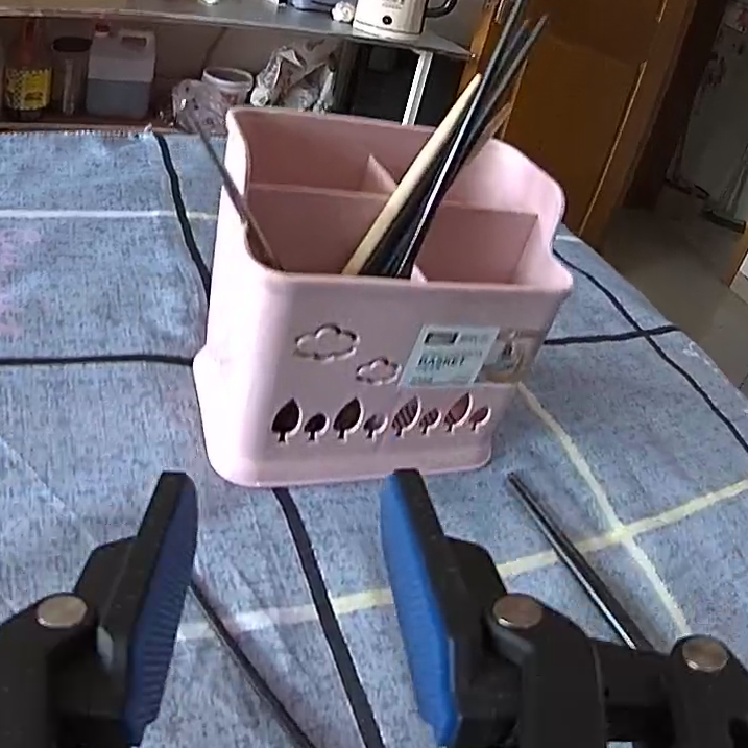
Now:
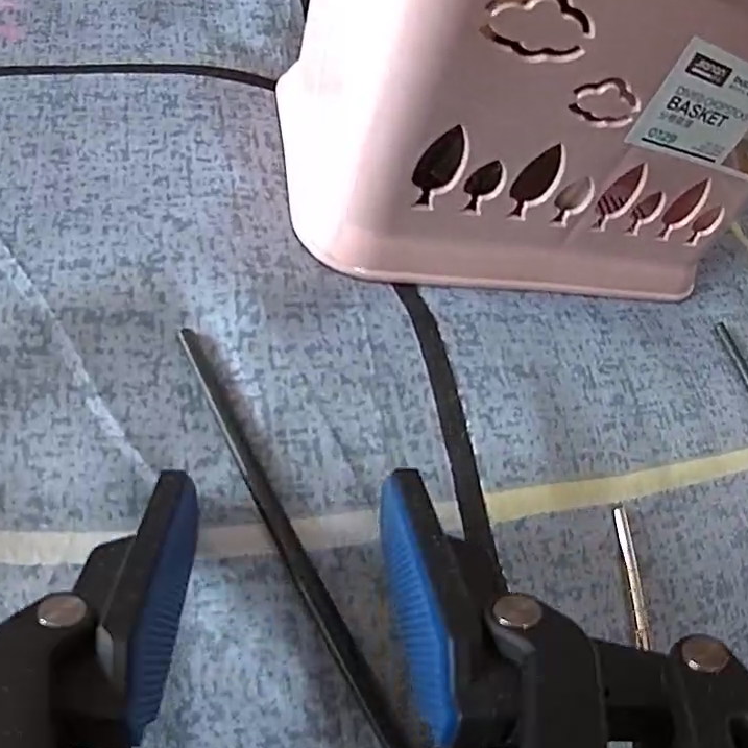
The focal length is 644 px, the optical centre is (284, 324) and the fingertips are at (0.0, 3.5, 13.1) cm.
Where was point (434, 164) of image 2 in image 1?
[283, 420]
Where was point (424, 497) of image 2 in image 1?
[295, 602]
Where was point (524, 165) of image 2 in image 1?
[337, 412]
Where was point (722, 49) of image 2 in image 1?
[446, 325]
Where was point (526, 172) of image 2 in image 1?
[340, 416]
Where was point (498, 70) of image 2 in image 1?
[308, 369]
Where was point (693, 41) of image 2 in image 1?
[424, 327]
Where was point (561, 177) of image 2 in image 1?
[363, 414]
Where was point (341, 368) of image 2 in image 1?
[242, 539]
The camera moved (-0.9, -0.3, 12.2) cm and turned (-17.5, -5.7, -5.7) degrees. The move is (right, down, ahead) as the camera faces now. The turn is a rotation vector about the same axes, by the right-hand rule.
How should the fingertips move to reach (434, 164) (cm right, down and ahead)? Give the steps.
Same point in image 1: (283, 420)
Lens distortion: too large to triangulate
Depth by eye ≈ 14.8 cm
Right of the camera ≈ 3.6 cm
Down from the camera ≈ -3.8 cm
From the fingertips = (right, down, depth) − fingertips = (3.6, -3.8, 14.8) − (0.0, 3.5, 13.1) = (3.6, -7.3, 1.7) cm
Between the fingers? no
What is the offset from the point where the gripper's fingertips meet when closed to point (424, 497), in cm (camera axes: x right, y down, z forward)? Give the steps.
Same point in image 1: (295, 602)
Lens distortion: too large to triangulate
Depth by eye ≈ 11.1 cm
Right of the camera = (x − centre x) × depth / focal length = (424 − 284) × 11.1 / 644 = 2.4 cm
Down from the camera = (y − centre y) × depth / focal length = (497 − 324) × 11.1 / 644 = 3.0 cm
From the fingertips = (right, down, depth) − fingertips = (2.4, 3.0, 11.1) − (0.0, 3.5, 13.1) = (2.4, -0.5, -2.0) cm
Between the fingers? maybe
